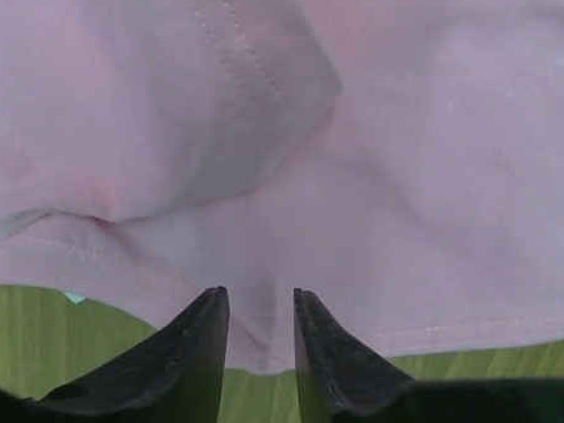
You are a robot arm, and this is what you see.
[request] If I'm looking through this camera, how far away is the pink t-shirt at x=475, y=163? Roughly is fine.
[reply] Somewhere near 17 cm.
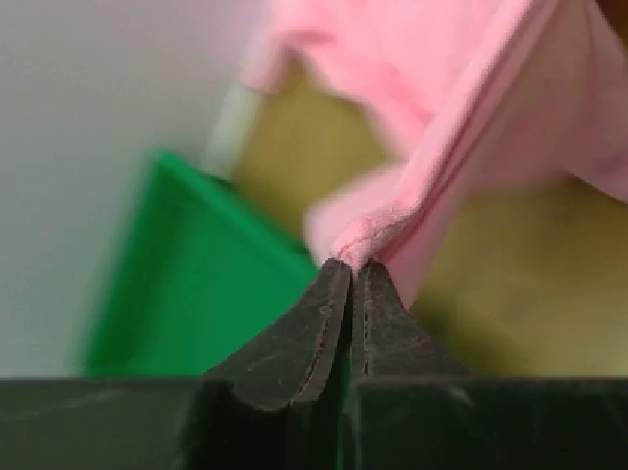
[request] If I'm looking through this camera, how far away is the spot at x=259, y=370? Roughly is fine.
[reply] Somewhere near 8 cm.
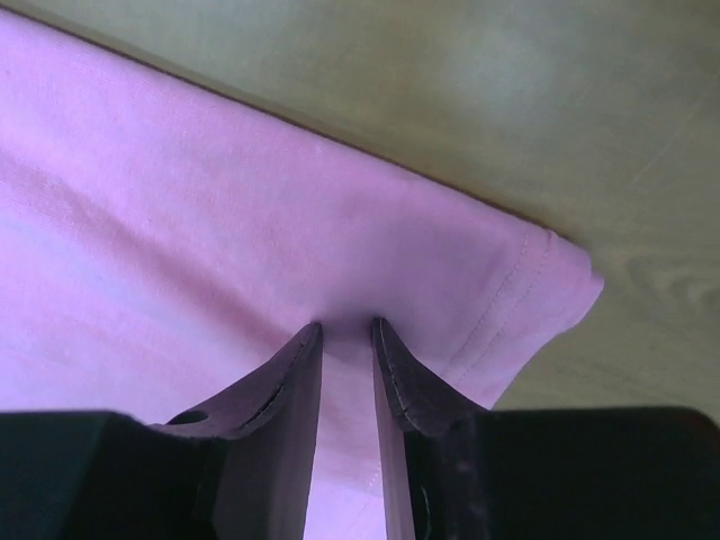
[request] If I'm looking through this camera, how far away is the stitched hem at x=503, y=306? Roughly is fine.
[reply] Somewhere near 14 cm.
